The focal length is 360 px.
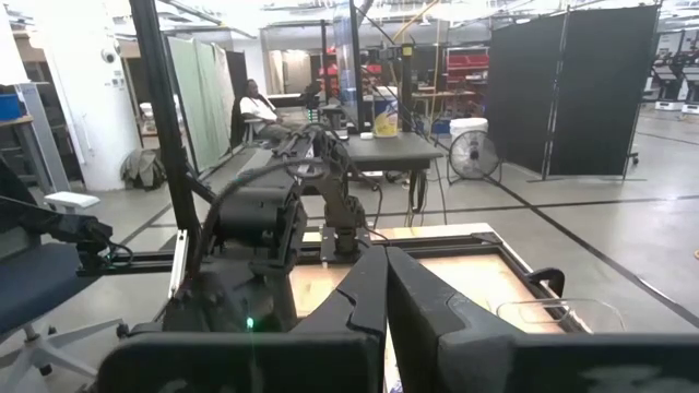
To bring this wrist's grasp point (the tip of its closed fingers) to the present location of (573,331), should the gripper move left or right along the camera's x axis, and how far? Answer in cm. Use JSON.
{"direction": "right", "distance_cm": 36.0}

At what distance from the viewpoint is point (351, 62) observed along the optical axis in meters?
1.142

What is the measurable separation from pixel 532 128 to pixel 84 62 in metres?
4.700

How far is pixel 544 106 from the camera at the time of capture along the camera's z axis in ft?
12.159

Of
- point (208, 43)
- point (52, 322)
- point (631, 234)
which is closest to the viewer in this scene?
point (52, 322)

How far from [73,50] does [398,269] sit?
4.514 m

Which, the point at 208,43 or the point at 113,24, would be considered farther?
the point at 208,43

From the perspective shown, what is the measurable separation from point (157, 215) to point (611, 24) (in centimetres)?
467.6

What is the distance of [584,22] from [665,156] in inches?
89.49

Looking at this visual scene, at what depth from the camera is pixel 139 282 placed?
2348 millimetres

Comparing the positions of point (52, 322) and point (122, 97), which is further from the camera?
point (122, 97)

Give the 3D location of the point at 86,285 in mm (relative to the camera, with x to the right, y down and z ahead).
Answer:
(-1107, 365, 1472)

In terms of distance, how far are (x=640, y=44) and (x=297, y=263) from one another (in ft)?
13.170

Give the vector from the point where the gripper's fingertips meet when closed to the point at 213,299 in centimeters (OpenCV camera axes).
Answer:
(-10.2, 4.9, 12.7)

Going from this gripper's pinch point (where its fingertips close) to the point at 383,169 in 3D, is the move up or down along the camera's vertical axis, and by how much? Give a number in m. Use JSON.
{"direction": "up", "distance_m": 0.121}

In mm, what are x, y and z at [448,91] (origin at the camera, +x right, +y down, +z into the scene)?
(1264, -1387, 4559)

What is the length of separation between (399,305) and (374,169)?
1.202 metres

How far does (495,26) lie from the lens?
4256 millimetres

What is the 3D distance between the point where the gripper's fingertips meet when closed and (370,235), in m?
0.843

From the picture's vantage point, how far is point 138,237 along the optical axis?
2.986m

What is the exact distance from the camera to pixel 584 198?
10.779 ft

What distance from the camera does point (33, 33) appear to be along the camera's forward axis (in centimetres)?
352.7

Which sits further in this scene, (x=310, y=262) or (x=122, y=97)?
(x=122, y=97)

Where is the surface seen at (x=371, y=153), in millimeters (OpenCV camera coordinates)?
(79, -165, 1298)

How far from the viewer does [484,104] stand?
4564 millimetres

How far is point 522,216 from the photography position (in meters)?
2.978

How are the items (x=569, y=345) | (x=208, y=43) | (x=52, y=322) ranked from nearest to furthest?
1. (x=569, y=345)
2. (x=52, y=322)
3. (x=208, y=43)
